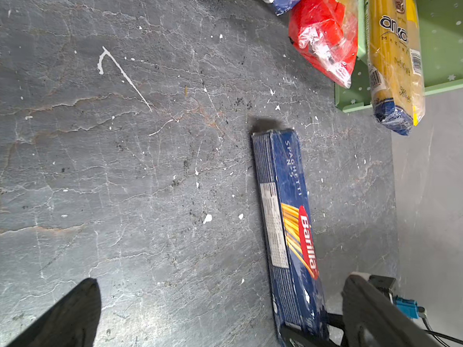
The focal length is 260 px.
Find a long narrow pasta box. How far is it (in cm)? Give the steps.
Position in the image: (297, 290)
Edges: (266, 244), (313, 236)
Size in the image = sqrt((313 - 266)^2 + (244 - 236)^2) = 48 px
Actual size: about 6.0 cm
Distance from the camera = focal length * actual size / size in the image = 260 * 6.0 / 48 = 32.5 cm
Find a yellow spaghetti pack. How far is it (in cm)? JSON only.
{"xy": [392, 26], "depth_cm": 32.1}
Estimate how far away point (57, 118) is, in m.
0.21
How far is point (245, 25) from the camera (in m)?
0.38
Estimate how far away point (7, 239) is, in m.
0.18
